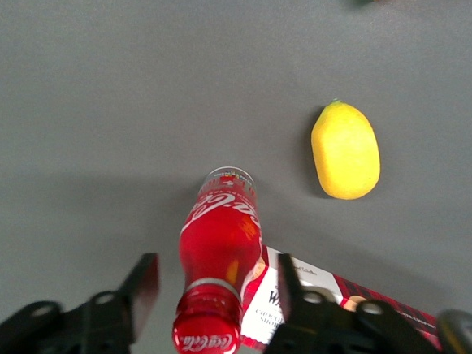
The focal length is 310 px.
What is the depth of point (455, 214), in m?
0.303
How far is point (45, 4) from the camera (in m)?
0.268
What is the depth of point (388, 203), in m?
0.301
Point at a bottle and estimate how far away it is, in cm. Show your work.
Location: (221, 235)
Edge pixels: (180, 258), (255, 264)
Size in the image = sqrt((255 - 180)^2 + (264 - 258)^2) = 75 px
True size: about 4.0 cm
Depth = focal length * true size / size in the image = 310 * 4.0 / 75 = 16.5 cm
